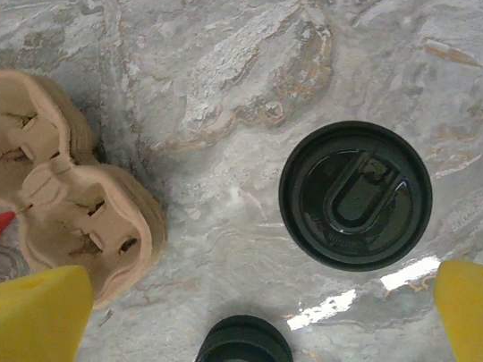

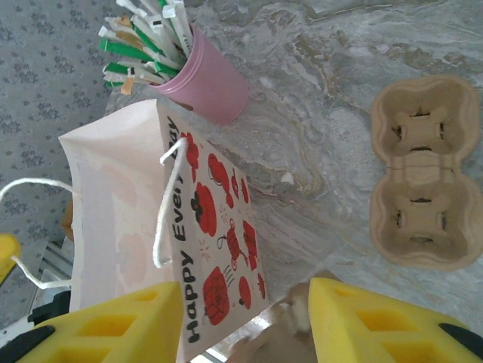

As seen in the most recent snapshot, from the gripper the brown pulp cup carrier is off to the right.
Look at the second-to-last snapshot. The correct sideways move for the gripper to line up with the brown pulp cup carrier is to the left.
